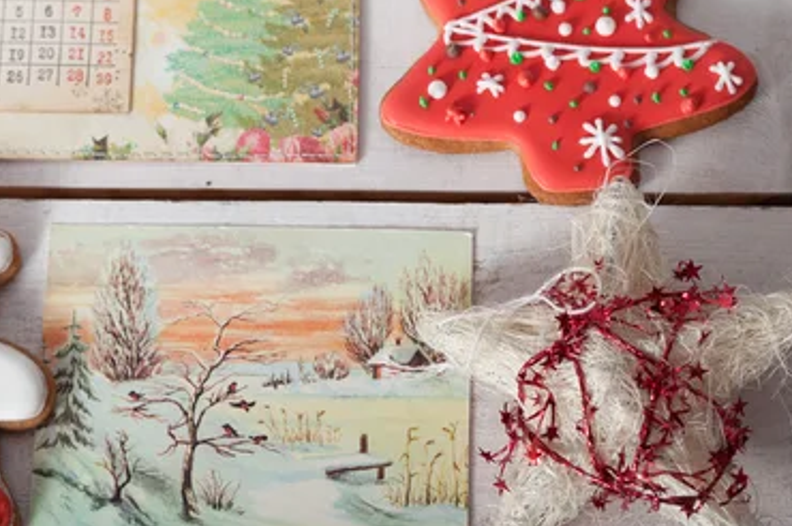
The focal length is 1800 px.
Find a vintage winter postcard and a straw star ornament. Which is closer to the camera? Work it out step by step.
Vintage winter postcard: at (251, 396), depth ≈ 61.1 cm
Straw star ornament: at (626, 385), depth ≈ 54.9 cm
Depths: 54.9 < 61.1
Answer: straw star ornament
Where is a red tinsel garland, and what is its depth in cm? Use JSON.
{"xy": [649, 377], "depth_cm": 55.1}
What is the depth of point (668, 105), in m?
0.62
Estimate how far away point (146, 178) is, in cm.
63.7
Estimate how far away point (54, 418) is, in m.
0.61
